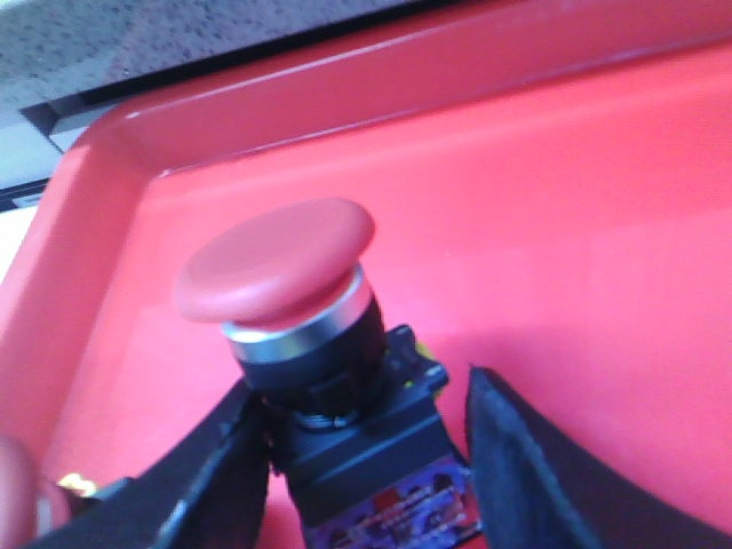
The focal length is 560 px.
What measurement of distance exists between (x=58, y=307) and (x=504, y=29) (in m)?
0.194

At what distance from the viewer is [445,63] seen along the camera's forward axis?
0.715ft

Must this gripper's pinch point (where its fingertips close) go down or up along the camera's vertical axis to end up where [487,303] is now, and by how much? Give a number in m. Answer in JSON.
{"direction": "up", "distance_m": 0.019}

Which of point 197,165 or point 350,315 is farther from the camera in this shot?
point 197,165

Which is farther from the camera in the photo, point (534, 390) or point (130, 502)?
point (534, 390)

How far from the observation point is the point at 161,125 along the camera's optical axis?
0.249 m

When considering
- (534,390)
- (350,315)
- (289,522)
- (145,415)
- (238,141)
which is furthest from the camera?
(238,141)

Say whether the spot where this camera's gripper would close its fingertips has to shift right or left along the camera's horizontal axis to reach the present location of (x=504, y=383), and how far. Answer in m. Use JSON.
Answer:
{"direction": "right", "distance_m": 0.023}

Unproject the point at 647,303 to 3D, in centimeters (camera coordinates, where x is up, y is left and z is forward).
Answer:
(-1.2, -8.1, 16.1)

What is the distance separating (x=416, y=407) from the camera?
0.327 ft

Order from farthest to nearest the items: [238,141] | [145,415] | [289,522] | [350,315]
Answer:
1. [238,141]
2. [145,415]
3. [350,315]
4. [289,522]

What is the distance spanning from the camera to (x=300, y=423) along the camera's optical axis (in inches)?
3.58

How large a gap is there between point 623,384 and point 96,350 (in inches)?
7.14

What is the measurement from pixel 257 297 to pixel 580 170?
14.2 centimetres

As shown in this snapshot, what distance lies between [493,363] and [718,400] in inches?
2.19

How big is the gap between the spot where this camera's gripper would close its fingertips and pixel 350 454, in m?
0.019

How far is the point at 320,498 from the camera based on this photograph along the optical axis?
0.316 feet

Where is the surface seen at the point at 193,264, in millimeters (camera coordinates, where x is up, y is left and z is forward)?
(-1, 32, 108)

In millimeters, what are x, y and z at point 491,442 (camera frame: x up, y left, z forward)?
(-31, -22, 96)

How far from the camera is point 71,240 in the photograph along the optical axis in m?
0.224

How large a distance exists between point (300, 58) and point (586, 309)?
5.65 inches

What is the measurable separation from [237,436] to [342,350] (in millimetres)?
22

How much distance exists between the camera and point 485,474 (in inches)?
3.00

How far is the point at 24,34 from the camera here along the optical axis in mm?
201

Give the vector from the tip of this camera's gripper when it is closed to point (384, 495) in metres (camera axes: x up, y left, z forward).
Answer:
(-0.011, -0.001, -0.013)

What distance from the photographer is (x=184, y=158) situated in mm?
261

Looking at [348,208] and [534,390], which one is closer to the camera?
[348,208]
